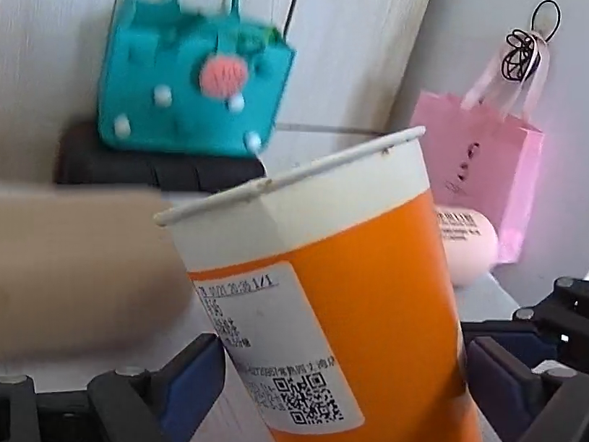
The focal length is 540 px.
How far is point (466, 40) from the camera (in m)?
1.121
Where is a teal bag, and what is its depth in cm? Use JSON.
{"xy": [188, 81], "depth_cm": 77.0}
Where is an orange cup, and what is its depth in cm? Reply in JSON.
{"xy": [316, 270], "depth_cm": 11.6}
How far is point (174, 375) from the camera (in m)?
0.110
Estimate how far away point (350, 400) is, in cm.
12.4
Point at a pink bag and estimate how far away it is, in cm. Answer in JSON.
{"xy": [480, 153], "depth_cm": 98.5}
